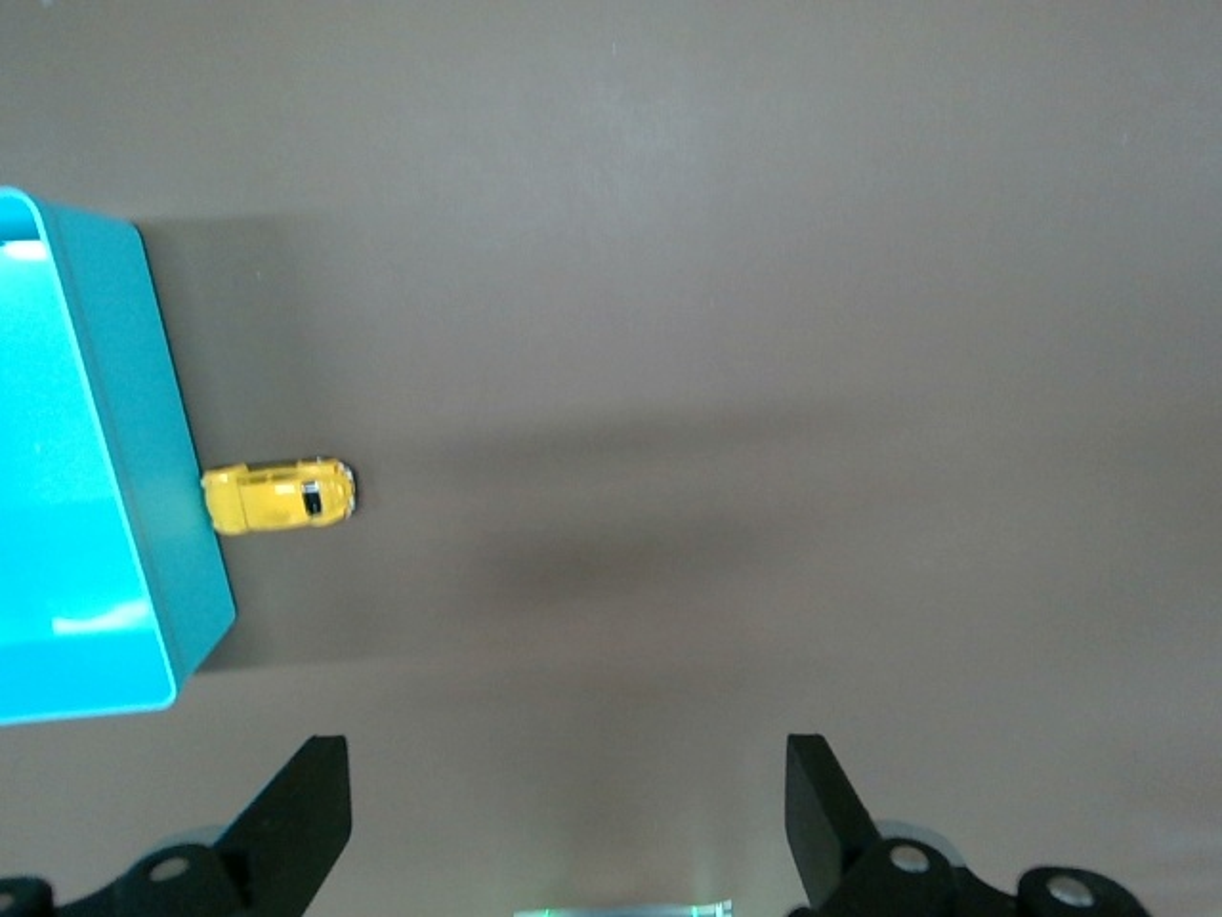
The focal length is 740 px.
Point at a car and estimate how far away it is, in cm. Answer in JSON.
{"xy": [281, 497], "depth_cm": 51.9}
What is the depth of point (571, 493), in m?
0.549
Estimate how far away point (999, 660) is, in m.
0.587
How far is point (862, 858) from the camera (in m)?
0.108
